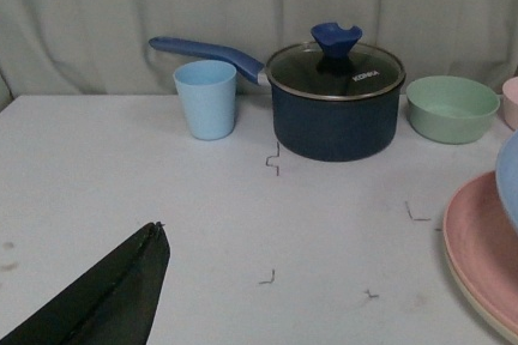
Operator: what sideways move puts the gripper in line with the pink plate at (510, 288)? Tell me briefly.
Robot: Best guess: 0.159 metres right.
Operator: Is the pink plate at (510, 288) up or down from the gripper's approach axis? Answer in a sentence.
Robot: You'd move down.
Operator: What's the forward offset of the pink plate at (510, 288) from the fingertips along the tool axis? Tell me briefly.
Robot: 0.198 metres in the pointing direction.
